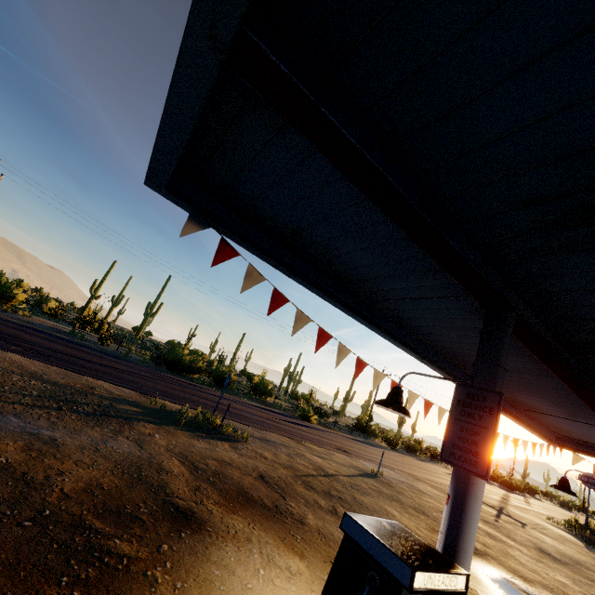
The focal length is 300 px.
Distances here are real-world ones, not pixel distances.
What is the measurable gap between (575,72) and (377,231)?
1887 mm

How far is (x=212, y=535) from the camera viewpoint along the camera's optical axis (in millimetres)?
4367

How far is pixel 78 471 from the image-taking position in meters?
4.56

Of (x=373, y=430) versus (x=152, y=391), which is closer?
(x=152, y=391)

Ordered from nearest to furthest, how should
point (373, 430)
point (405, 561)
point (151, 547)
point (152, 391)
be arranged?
point (405, 561), point (151, 547), point (152, 391), point (373, 430)

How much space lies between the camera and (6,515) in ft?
10.7

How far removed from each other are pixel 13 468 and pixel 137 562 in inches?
90.1

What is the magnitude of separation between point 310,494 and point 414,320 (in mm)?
5676

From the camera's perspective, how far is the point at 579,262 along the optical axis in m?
2.55

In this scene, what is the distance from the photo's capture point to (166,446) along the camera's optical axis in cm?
690

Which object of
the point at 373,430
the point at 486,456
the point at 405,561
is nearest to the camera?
the point at 405,561

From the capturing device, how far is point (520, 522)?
1762 cm

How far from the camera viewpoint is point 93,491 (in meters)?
4.27

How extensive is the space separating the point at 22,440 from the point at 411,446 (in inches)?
1637

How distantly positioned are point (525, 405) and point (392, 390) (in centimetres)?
610

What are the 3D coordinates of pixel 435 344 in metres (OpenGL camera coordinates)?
(2.76, -0.94, -5.95)

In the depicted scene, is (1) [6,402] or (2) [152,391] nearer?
(1) [6,402]

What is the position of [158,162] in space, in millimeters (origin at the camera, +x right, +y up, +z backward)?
(-1444, 1405, -3090)

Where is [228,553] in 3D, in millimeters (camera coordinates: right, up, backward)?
(-961, -3555, -4129)

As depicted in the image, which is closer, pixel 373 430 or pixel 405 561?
pixel 405 561

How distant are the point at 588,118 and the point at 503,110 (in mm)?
410

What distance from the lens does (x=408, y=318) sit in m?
5.22

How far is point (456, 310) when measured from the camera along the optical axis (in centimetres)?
427
